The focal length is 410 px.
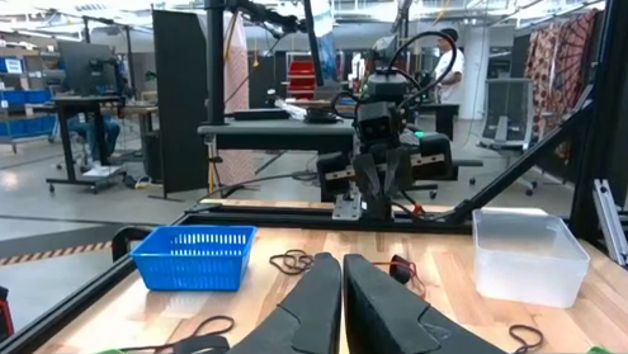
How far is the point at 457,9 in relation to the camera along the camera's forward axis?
4494mm

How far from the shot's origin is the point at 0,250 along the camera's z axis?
2.744 metres

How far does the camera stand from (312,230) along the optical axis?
30.29 inches

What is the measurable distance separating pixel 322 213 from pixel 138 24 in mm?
5078

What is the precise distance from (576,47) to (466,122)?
1528mm

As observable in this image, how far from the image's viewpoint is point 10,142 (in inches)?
201.83

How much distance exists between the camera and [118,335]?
0.440 m

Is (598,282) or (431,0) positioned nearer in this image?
(598,282)

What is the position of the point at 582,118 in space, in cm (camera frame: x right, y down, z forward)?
(44.2, -9.5, 68.8)

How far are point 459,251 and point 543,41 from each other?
12.758 feet

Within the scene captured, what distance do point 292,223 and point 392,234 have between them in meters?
0.188

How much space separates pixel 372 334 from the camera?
0.074 metres

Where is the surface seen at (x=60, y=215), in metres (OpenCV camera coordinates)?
(-2.175, 0.327, 3.434)

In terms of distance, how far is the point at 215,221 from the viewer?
0.792 meters

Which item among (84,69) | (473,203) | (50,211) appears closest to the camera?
(473,203)

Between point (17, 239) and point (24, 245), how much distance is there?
0.553 feet

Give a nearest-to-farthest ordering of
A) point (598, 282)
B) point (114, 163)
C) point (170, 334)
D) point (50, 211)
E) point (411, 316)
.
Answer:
1. point (411, 316)
2. point (170, 334)
3. point (598, 282)
4. point (50, 211)
5. point (114, 163)

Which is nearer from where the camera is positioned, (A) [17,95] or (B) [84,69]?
(B) [84,69]

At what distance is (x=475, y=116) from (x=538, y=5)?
49.95 inches

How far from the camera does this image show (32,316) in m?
1.961

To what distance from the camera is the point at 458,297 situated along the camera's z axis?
0.525 metres

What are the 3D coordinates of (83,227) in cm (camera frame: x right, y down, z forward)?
(-183.3, 40.3, 318.3)

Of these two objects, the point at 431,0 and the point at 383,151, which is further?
the point at 431,0
